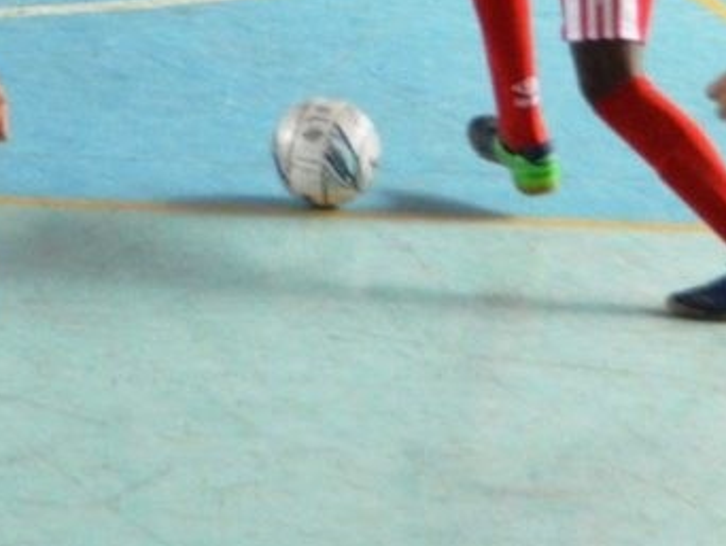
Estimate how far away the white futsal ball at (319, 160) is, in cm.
600.0
